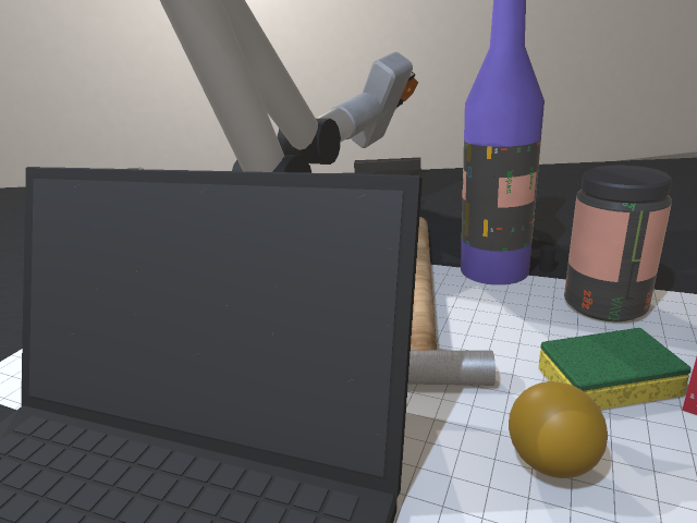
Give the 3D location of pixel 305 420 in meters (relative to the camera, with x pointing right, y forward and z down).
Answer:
(-0.027, 0.311, 0.099)

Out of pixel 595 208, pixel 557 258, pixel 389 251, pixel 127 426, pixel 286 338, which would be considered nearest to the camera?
pixel 389 251

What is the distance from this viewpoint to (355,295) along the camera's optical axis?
0.972 feet

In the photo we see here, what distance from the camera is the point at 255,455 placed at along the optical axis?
0.32 meters

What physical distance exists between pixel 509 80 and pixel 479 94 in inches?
1.14

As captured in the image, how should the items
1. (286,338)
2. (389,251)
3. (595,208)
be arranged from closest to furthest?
(389,251)
(286,338)
(595,208)

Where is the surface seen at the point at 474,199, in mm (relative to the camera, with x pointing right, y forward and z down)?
(130, 517, -64)

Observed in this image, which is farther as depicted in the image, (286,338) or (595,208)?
(595,208)

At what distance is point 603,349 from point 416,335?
0.14 meters

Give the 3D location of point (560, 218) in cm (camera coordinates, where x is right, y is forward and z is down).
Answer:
(30.0, 70.6, -6.1)

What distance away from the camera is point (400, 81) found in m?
0.75

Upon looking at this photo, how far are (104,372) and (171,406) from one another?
0.06m

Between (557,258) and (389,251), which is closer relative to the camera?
(389,251)

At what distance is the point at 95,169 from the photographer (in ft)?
1.18

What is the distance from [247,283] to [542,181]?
699 millimetres

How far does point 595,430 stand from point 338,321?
0.16 metres

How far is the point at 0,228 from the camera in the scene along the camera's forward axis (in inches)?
33.38

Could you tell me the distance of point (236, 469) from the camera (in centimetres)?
31.8

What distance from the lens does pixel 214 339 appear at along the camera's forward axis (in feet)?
1.08

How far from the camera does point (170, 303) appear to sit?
341 millimetres

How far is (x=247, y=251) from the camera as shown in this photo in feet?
1.05

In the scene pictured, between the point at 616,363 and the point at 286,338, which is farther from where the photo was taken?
the point at 616,363

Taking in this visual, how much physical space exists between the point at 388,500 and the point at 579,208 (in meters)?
0.30
